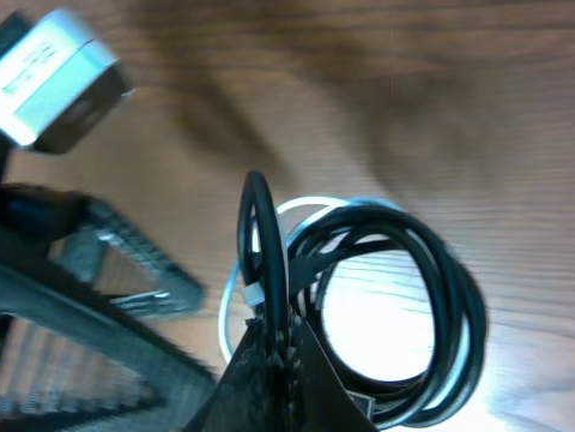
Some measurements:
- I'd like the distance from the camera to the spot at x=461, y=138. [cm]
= 25.5
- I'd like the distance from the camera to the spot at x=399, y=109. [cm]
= 26.5
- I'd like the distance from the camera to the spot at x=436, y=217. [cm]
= 26.6
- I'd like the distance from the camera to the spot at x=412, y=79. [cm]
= 26.0
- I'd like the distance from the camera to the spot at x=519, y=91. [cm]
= 24.2
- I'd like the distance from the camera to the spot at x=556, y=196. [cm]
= 24.2
